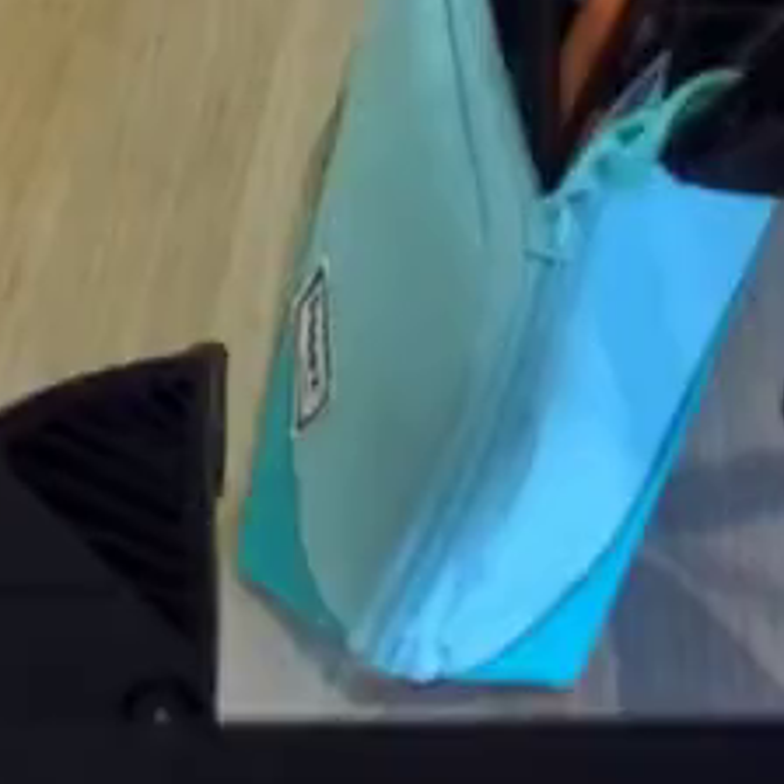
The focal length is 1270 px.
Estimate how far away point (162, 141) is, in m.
0.349
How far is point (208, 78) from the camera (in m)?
0.362
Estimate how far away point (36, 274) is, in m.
0.323
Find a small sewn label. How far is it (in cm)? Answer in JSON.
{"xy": [309, 309], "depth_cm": 27.1}
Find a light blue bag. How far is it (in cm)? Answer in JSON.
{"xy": [505, 316], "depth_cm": 21.2}
